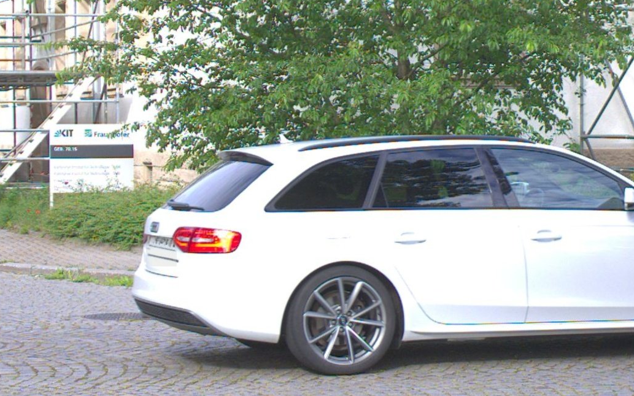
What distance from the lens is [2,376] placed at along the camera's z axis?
1250 cm

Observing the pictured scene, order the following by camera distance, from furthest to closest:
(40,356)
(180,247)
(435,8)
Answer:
(435,8) → (40,356) → (180,247)

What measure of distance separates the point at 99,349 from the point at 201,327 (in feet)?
5.97

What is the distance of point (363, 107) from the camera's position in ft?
90.0

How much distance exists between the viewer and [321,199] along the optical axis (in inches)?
495

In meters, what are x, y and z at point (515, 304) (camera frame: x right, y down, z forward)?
(1.21, 0.64, 12.75)

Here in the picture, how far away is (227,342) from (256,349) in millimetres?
180

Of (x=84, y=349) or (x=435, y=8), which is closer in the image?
(x=84, y=349)

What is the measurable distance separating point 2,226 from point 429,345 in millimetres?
18298

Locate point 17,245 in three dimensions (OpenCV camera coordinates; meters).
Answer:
(-3.75, 0.59, 26.40)

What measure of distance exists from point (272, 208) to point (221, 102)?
14610mm

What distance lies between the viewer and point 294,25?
2633cm

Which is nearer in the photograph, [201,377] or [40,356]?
[201,377]

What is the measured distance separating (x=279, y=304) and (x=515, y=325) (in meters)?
1.49

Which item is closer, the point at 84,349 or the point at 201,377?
the point at 201,377

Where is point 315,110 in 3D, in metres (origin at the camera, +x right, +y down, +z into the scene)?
(-0.02, -1.18, 28.45)

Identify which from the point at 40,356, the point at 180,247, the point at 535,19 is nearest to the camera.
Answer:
the point at 180,247

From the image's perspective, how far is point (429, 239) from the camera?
12.6 m

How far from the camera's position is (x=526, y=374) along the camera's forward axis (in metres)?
12.6

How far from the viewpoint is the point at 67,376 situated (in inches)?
491

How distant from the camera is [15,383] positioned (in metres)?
12.2

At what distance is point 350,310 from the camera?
12.5m

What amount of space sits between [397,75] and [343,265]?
13777 millimetres
